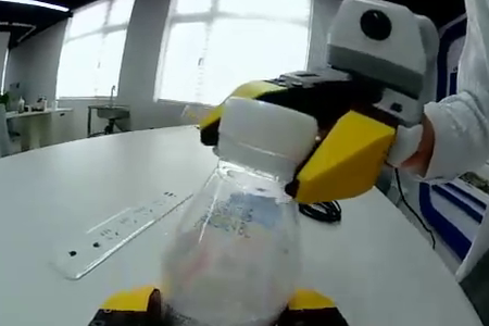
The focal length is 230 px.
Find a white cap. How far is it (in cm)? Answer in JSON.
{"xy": [267, 137], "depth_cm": 6.4}
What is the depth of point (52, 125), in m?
2.351
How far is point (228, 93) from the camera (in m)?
2.388
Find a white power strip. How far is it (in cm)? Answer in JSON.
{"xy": [78, 256], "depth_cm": 21.9}
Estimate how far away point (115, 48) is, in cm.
262.8
